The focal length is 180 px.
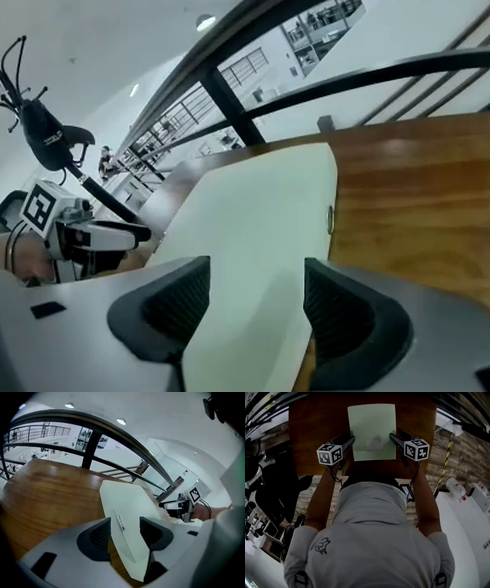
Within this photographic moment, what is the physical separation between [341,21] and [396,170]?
720.7 centimetres

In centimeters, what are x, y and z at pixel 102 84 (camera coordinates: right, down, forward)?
(-311.5, -230.9, 279.7)

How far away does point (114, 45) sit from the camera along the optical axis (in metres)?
2.546

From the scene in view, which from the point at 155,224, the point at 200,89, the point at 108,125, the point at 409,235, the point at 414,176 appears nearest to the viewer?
the point at 409,235

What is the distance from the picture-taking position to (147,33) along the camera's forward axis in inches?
112.37

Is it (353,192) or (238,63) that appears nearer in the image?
(353,192)

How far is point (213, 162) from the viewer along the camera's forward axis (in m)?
0.545

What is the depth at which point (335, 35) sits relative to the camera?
13.701 feet

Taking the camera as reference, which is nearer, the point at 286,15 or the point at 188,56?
the point at 286,15

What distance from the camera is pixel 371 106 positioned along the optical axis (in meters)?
1.351

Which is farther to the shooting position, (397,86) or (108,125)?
(108,125)

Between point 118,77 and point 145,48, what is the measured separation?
91.5 centimetres

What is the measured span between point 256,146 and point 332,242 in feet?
1.049

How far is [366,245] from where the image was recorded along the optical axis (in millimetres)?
151

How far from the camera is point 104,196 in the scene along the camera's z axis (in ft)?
1.930

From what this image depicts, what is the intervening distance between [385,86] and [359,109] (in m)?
0.357

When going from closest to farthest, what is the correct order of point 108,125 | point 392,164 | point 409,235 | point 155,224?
point 409,235 < point 392,164 < point 155,224 < point 108,125

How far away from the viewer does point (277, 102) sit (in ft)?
1.311

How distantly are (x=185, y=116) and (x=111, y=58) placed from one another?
8.187 feet

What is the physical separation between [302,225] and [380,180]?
0.121 m

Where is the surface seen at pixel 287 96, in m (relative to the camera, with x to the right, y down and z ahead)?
(0.099, -0.233, 0.372)

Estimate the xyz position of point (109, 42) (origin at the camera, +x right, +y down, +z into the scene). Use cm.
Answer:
(-297.5, -316.4, 245.2)

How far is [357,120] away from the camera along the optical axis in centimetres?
154.8
